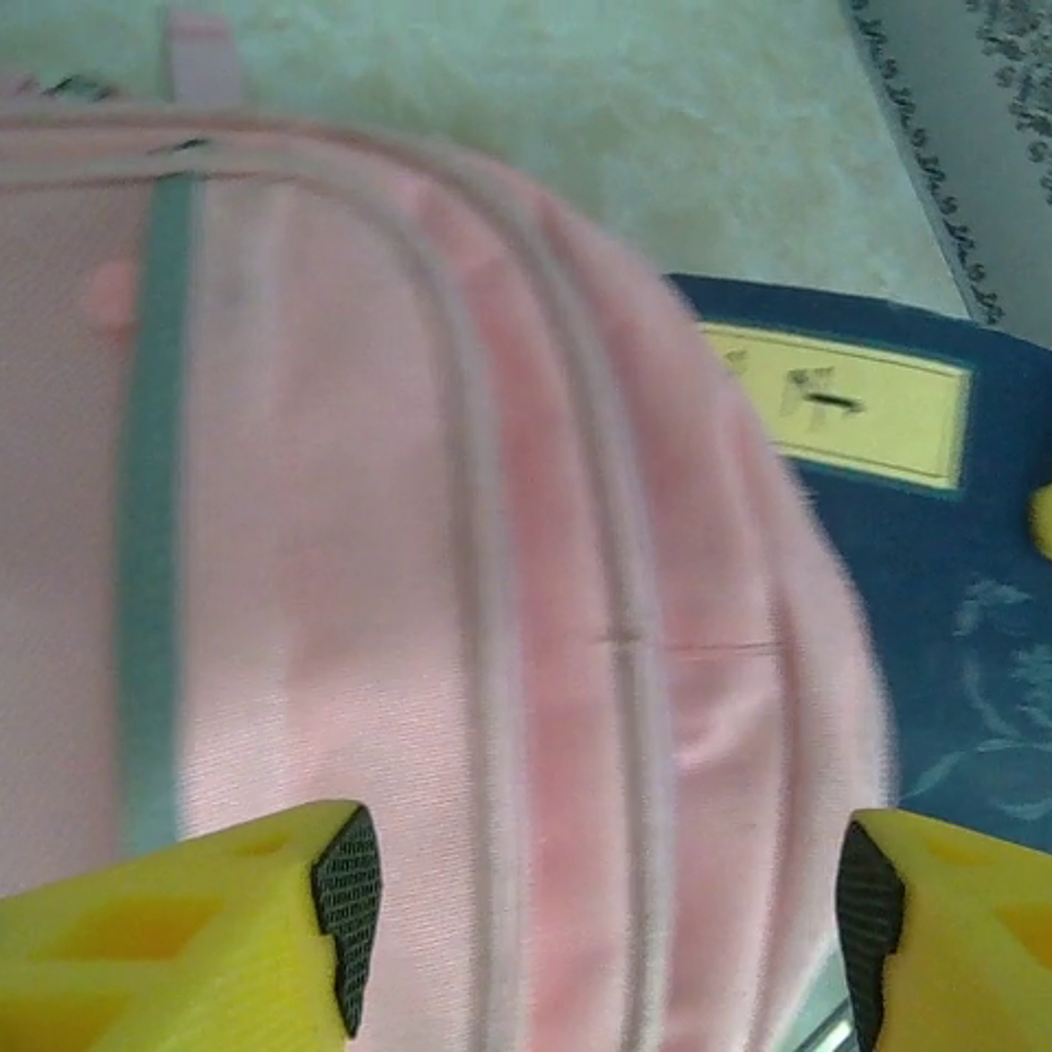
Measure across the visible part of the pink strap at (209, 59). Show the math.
Real size ≈ 2.9 cm
Edge pixels: (167, 59), (237, 59)
Size in the image = 237 − 167 = 70 px
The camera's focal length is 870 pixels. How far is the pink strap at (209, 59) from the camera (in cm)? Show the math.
Depth = focal length × real size ÷ size in the image = 870 × 2.9 ÷ 70 = 36.0 cm
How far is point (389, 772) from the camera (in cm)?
13.7
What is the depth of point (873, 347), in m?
0.197
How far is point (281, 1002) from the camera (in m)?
0.069
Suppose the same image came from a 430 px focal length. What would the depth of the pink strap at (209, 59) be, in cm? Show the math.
Depth = focal length × real size ÷ size in the image = 430 × 2.9 ÷ 70 = 17.8 cm
